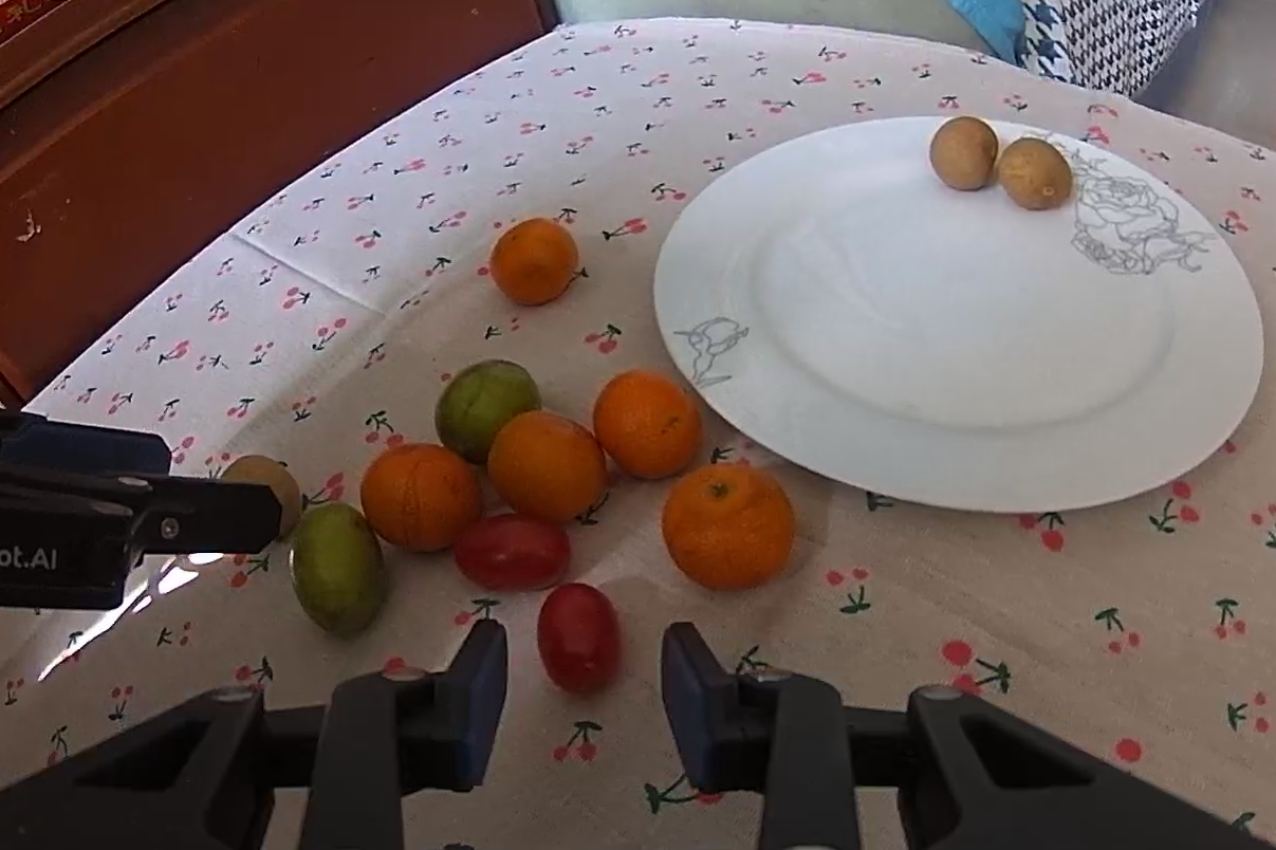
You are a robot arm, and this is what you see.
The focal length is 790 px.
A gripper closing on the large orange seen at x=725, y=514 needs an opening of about 3.1 centimeters.
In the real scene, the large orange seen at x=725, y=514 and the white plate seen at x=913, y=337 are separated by 9.5 centimeters, point to point.
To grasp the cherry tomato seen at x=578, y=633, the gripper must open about 1.9 centimeters.
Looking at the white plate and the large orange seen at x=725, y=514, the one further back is the white plate.
